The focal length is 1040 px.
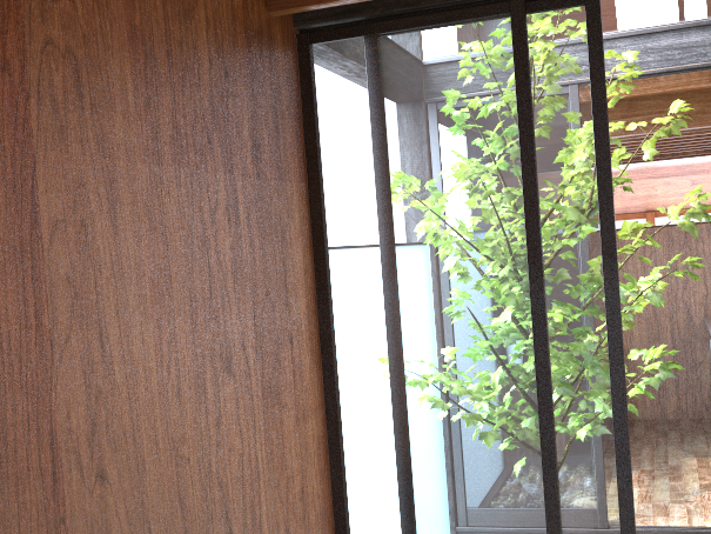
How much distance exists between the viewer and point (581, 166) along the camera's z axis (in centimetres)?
342

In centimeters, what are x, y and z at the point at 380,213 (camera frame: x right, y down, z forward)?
(8, -18, 356)

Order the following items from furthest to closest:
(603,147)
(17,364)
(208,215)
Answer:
(603,147), (208,215), (17,364)

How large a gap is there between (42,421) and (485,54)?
2053 mm

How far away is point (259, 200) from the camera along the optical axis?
3.15 meters

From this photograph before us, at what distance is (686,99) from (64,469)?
530 cm

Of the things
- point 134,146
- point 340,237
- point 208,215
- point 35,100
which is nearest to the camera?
point 35,100

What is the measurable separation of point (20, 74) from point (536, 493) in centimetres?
221

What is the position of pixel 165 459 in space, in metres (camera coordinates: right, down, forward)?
(-0.45, 0.46, 2.43)

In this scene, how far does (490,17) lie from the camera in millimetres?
3436

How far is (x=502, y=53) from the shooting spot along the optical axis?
343cm

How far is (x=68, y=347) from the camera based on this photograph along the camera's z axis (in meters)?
2.06

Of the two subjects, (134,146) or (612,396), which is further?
(612,396)

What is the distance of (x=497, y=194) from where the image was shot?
11.3ft

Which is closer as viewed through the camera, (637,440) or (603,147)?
(603,147)

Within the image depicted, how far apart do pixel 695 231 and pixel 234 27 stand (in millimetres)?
1835

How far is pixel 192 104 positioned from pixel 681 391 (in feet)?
21.8

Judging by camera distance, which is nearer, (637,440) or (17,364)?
(17,364)

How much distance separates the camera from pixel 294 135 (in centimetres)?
351

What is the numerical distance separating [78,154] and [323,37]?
62.9 inches

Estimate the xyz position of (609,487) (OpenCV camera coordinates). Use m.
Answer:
(0.82, 0.71, 3.42)

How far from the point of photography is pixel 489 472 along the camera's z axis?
3480 mm

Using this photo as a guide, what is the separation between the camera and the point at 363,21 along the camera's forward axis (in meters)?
3.57
